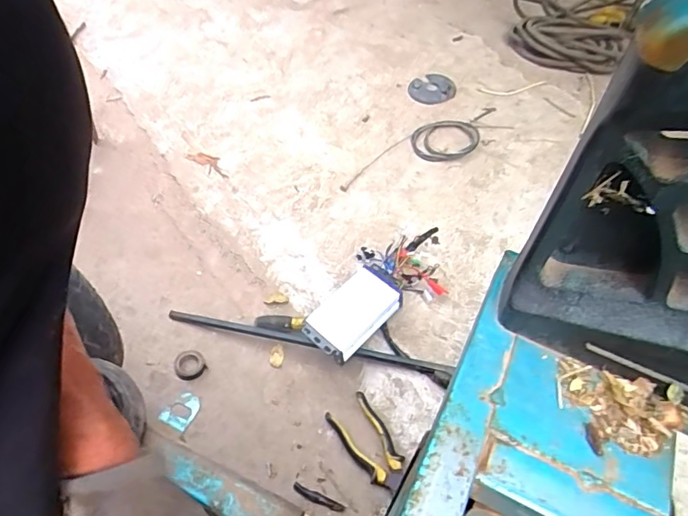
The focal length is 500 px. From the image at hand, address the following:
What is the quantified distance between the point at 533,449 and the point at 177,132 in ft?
4.129

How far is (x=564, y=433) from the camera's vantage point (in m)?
0.198

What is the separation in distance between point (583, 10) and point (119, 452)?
1624 millimetres

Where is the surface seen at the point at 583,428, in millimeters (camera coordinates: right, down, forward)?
(95, 68, 200)

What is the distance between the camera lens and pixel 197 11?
1574 mm

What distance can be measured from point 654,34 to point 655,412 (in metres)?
0.145

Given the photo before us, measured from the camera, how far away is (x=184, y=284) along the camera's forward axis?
100.2cm

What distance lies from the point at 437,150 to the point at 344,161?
0.209 meters

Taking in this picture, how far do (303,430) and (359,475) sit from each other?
11.3 cm

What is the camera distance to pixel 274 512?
0.404 m

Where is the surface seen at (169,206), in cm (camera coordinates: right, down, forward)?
(-39.6, -11.7, 114.1)

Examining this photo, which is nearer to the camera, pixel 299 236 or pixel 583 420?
pixel 583 420

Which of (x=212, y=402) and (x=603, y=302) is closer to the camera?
(x=603, y=302)

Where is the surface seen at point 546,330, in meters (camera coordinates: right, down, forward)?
(0.088, 0.031, 0.219)

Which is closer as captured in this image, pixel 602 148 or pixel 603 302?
pixel 602 148

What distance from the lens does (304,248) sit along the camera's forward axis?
1.003 meters

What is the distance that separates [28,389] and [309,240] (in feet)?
2.622

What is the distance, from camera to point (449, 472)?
184mm

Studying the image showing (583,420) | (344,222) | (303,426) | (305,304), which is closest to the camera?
(583,420)

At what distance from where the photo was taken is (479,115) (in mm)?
1199

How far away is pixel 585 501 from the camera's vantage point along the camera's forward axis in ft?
0.600

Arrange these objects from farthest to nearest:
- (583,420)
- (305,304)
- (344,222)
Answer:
(344,222)
(305,304)
(583,420)

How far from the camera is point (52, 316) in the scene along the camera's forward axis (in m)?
0.200
